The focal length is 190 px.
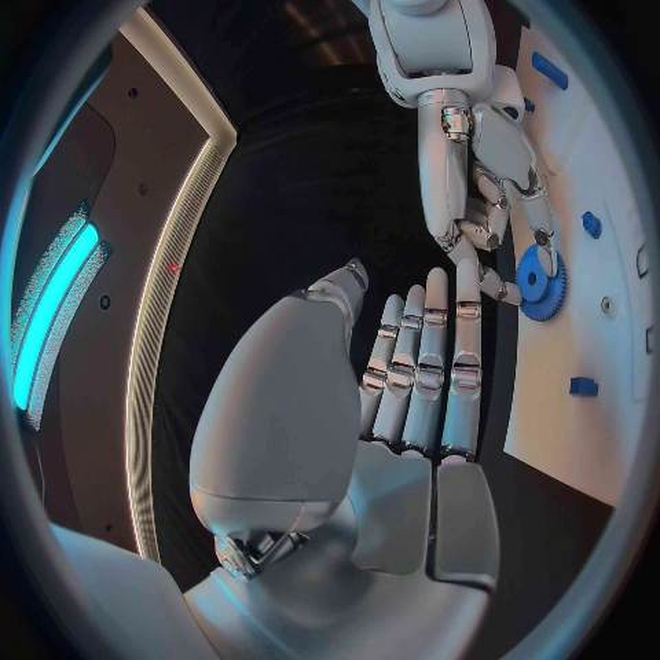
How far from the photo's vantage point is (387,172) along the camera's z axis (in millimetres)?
681

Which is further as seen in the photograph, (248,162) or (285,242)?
(248,162)

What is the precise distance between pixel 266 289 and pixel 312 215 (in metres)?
0.322

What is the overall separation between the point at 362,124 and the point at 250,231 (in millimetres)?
759

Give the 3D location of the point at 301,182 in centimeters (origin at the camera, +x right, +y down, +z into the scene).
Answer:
(-15.1, -58.3, 80.7)

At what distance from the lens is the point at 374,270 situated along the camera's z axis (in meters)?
0.627

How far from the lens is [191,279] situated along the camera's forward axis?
0.947 meters

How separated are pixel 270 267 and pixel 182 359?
67.0 cm

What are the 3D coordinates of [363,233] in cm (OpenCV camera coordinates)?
(11.6, -29.4, 66.4)

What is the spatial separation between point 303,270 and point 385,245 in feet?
1.046

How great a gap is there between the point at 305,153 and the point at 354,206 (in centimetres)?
46.4

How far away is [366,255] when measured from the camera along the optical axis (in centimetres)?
64.7

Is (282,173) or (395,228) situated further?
(282,173)

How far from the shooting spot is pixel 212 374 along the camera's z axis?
76.5cm

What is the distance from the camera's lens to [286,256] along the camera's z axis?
750 millimetres

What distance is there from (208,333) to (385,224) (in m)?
0.892

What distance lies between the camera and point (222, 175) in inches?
43.50

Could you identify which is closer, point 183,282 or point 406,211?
point 406,211

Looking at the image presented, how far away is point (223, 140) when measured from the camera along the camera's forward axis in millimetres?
1090

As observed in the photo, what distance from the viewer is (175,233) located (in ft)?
3.136

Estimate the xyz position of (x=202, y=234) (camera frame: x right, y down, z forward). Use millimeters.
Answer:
(-857, -512, 1008)
